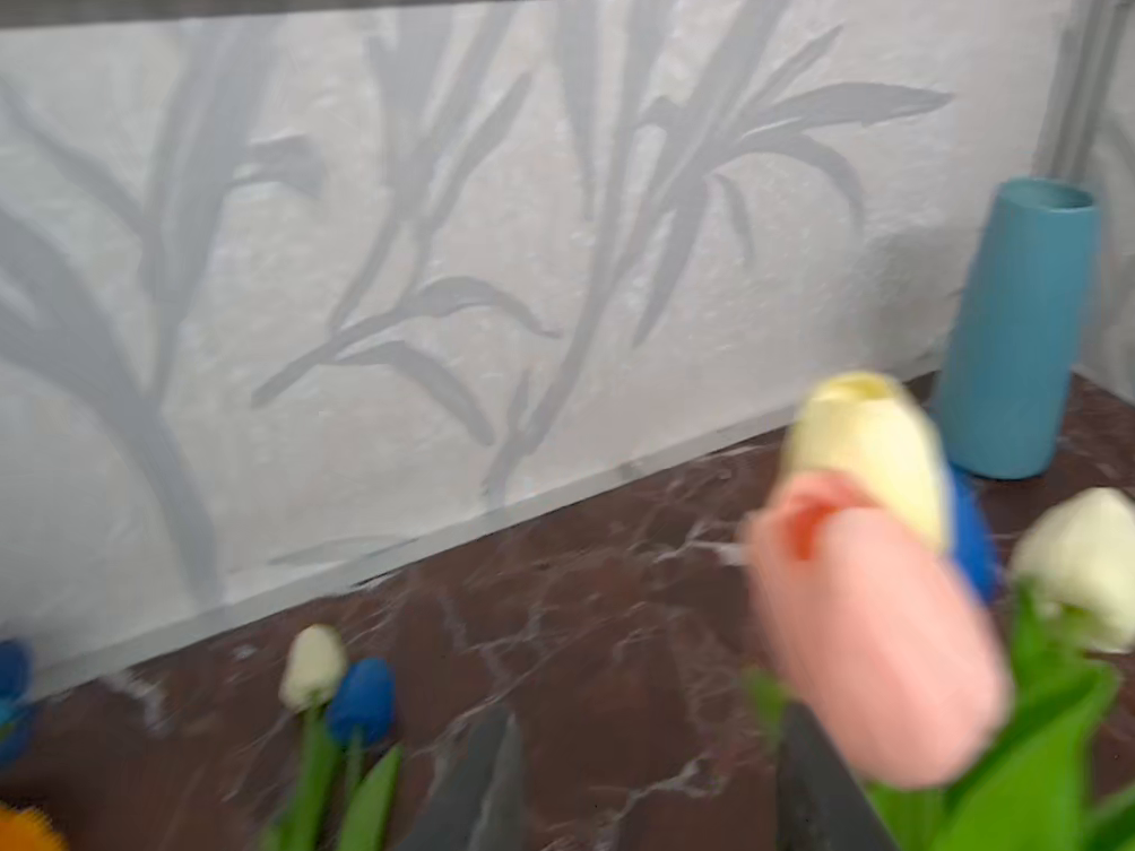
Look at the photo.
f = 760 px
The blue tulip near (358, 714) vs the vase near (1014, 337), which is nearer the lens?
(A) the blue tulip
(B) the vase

(A)

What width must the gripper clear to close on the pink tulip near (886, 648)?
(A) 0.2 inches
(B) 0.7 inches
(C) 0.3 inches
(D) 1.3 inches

(D)

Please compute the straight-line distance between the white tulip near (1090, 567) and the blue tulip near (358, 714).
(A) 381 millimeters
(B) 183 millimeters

(A)

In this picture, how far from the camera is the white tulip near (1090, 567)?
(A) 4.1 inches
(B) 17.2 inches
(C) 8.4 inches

(C)

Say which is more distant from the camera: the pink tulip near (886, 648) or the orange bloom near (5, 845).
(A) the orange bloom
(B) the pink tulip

(A)

